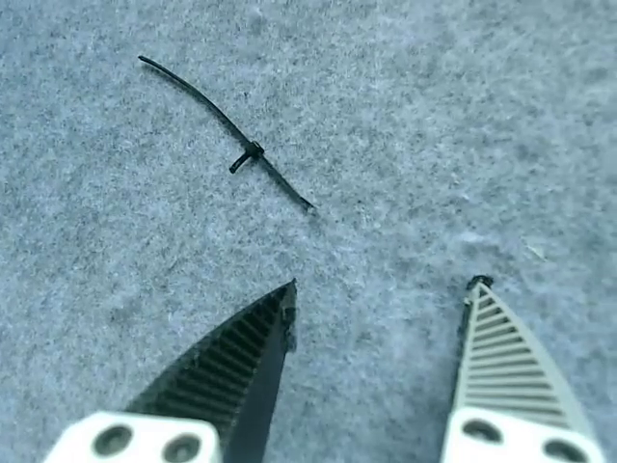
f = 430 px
nearest pick (the point at [133, 433], the point at [123, 43])	the point at [133, 433]
Distance (the point at [89, 344], the point at [164, 68])	11.4 centimeters
estimated depth of the point at [418, 324]	12.6 centimeters
the point at [89, 344]/the point at [348, 376] closer to camera	the point at [348, 376]
distance camera to the point at [168, 61]	18.2 centimeters
